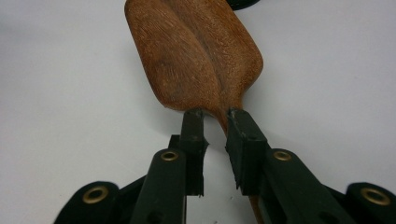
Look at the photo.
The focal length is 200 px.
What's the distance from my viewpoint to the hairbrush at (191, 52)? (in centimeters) About 13.9 cm from the camera.
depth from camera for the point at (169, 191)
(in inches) Its depth is about 2.2 in.
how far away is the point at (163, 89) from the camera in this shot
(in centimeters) About 13.8 cm from the camera.
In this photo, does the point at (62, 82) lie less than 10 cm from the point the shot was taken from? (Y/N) N.
